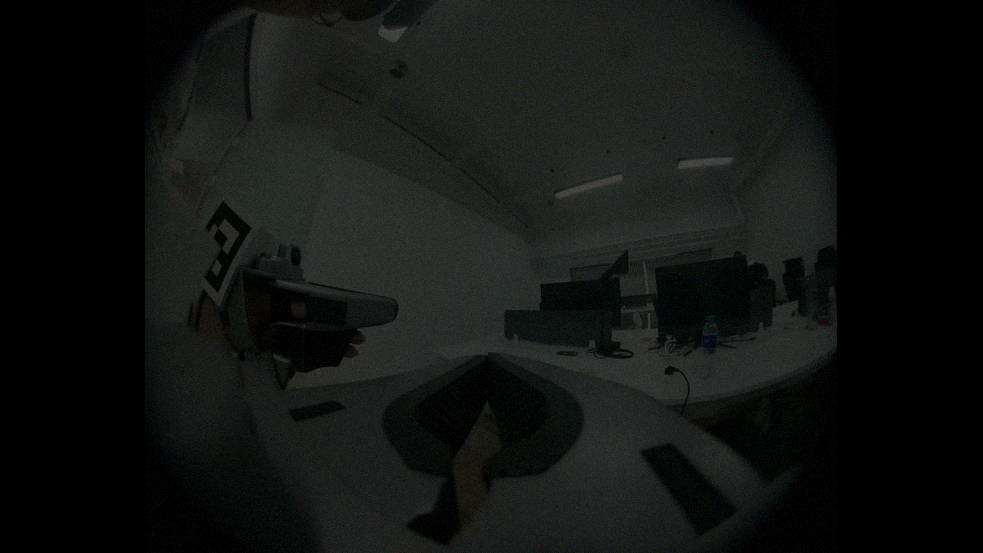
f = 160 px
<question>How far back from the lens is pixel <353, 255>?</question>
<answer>approx. 1.20 m</answer>
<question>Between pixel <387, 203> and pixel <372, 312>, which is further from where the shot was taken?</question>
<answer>pixel <387, 203></answer>
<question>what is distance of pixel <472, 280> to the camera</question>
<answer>approx. 2.36 m</answer>
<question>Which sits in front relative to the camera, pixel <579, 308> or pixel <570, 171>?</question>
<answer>pixel <579, 308></answer>
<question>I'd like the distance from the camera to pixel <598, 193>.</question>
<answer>approx. 3.10 m</answer>
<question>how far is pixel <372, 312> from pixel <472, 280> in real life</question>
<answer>approx. 2.25 m</answer>
